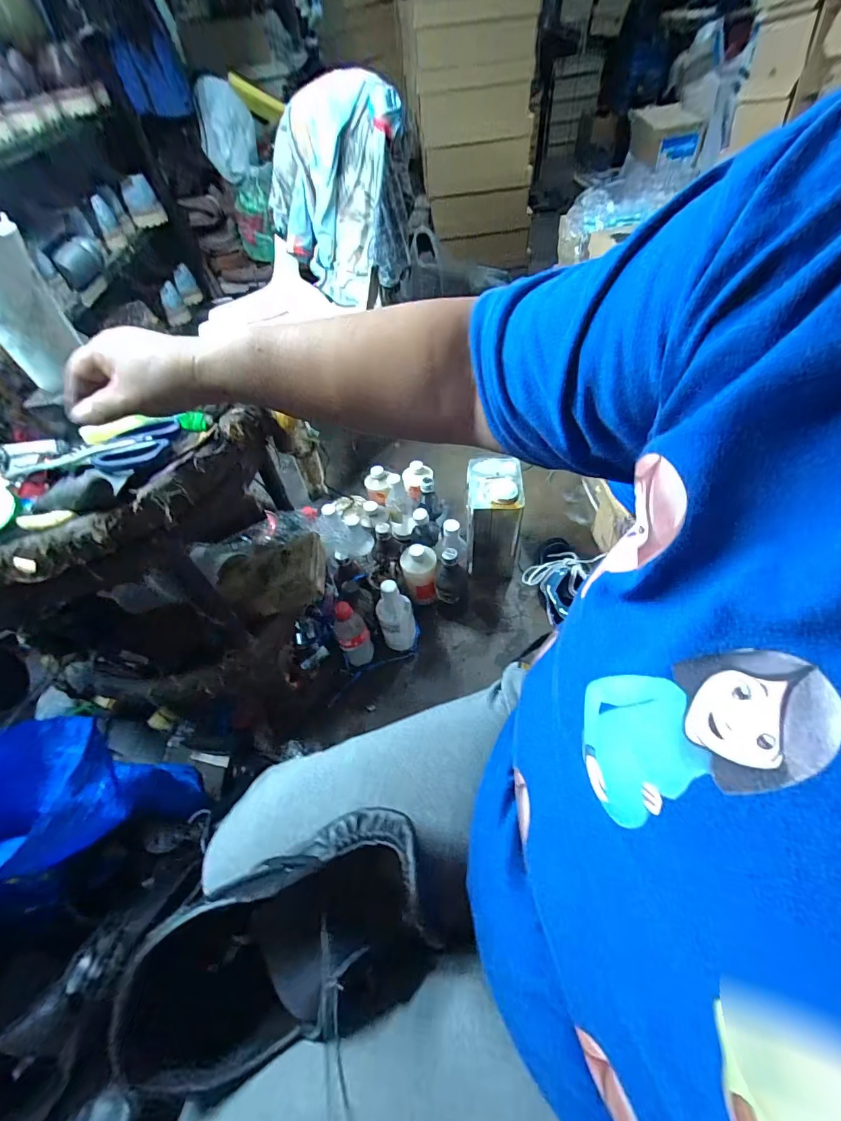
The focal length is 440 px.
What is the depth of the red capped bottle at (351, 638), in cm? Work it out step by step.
Edge pixels: (339, 601), (364, 666)
Actual span: about 13.4 cm
Span in the image = sqrt((364 - 339)^2 + (666 - 601)^2) = 70 px
Distance = focal length * actual span / span in the image = 440 * 13.4 / 70 = 84.2 cm
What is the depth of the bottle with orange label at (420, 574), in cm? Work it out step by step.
Edge pixels: (418, 543), (418, 605)
Actual span: about 13.0 cm
Span in the image = 605 - 543 = 62 px
Distance = focal length * actual span / span in the image = 440 * 13.0 / 62 = 92.3 cm
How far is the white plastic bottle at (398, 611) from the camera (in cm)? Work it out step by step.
Edge pixels: (384, 580), (407, 652)
Actual span: about 14.7 cm
Span in the image = sqrt((407 - 384)^2 + (652 - 580)^2) = 76 px
Distance = focal length * actual span / span in the image = 440 * 14.7 / 76 = 85.1 cm
